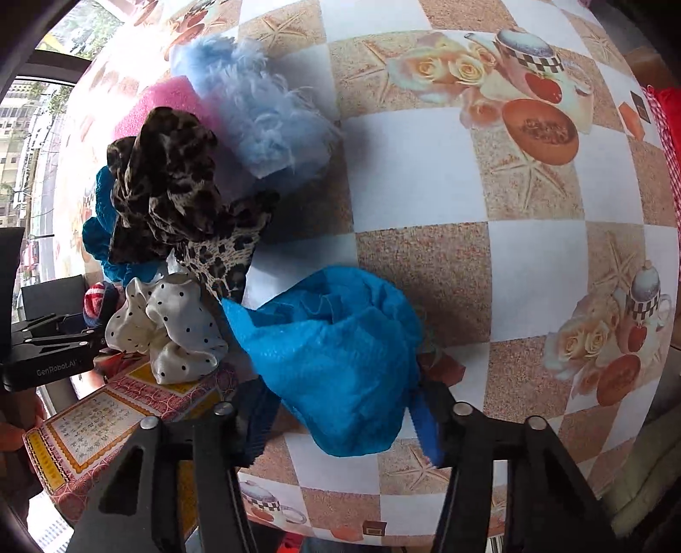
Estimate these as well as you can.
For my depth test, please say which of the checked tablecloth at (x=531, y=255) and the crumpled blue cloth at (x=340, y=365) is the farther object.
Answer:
the checked tablecloth
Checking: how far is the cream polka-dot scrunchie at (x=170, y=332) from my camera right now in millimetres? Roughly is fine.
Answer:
approximately 119 millimeters
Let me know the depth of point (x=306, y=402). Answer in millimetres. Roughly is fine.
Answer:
approximately 87 millimeters
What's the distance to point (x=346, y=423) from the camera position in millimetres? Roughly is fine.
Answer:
approximately 84 millimeters
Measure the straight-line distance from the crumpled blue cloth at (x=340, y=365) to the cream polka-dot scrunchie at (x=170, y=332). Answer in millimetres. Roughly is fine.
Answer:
approximately 101 millimeters
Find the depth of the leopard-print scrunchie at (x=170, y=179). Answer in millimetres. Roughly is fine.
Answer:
approximately 81 millimeters
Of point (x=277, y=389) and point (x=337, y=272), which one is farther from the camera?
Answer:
point (x=337, y=272)
